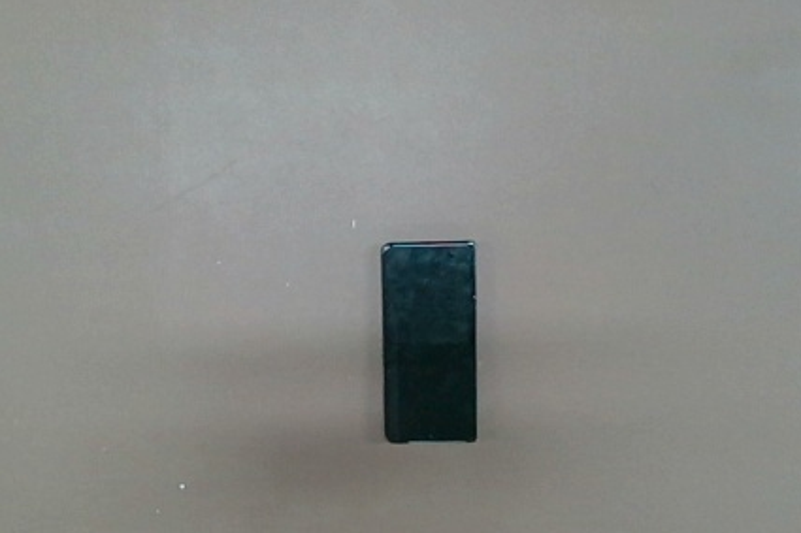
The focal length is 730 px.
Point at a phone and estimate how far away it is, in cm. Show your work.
Location: (428, 341)
Edge pixels: (428, 242), (428, 441)
Size in the image = 441 - 242 = 199 px
Real size ≈ 15.5 cm
Depth = focal length * real size / size in the image = 730 * 15.5 / 199 = 56.9 cm
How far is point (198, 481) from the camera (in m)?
0.585
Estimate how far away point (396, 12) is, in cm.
54.2
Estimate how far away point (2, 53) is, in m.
0.548
